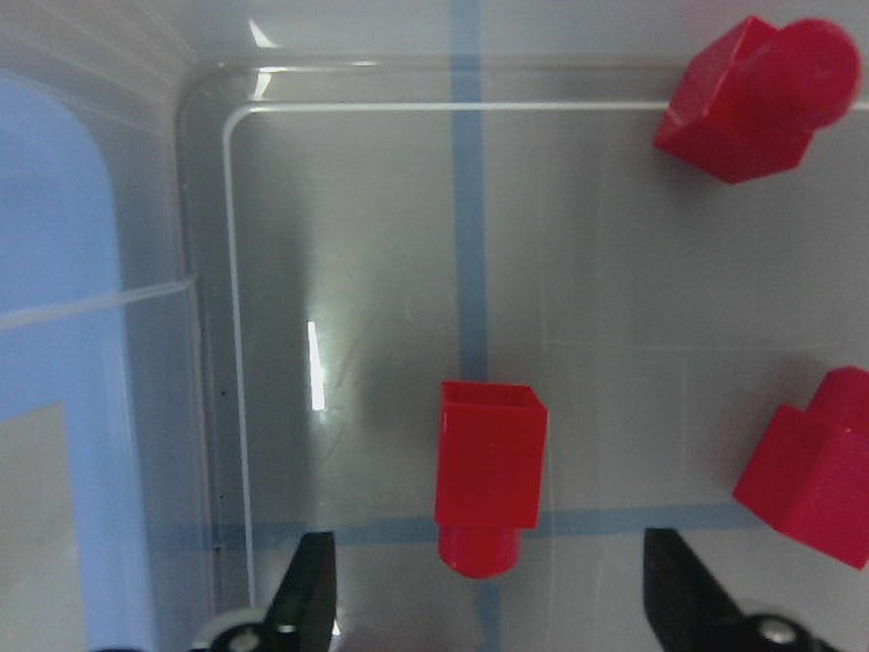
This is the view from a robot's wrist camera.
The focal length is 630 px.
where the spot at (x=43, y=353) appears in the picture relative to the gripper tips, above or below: above
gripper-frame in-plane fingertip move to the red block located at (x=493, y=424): right 4 millimetres and up 26 millimetres
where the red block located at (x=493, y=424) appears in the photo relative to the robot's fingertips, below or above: above
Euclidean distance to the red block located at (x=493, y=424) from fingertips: 39 millimetres
